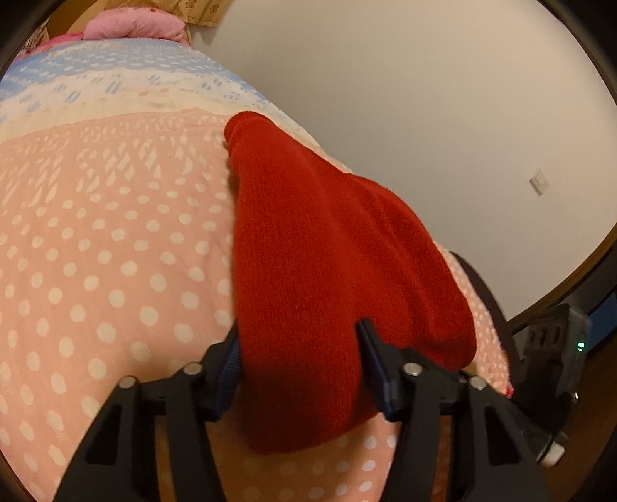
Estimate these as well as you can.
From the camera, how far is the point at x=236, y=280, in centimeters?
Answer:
It's roughly 10.8 centimeters from the lens.
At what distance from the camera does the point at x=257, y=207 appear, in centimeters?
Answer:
Maybe 12.5 centimeters.
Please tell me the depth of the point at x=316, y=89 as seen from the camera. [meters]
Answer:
Somewhere near 1.109 meters.
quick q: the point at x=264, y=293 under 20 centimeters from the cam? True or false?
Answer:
true
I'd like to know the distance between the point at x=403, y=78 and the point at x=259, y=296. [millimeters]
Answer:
I get 1249 millimeters.
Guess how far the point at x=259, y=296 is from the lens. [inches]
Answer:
That's 4.0 inches.
